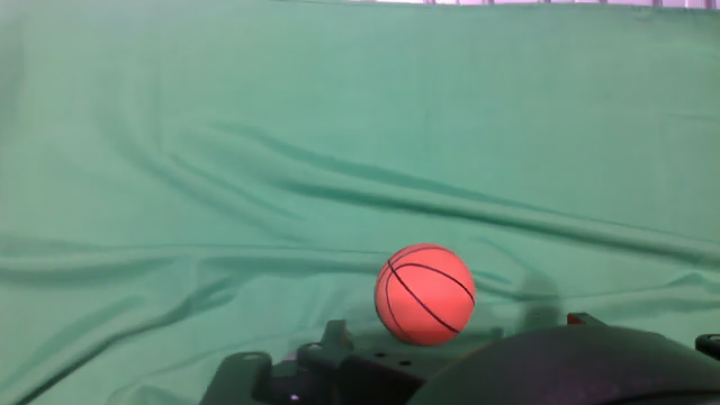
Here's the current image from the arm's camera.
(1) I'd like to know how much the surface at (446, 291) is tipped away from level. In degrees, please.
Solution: 9 degrees
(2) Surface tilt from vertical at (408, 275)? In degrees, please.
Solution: 60 degrees
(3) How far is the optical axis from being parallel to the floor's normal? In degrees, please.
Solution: 11 degrees
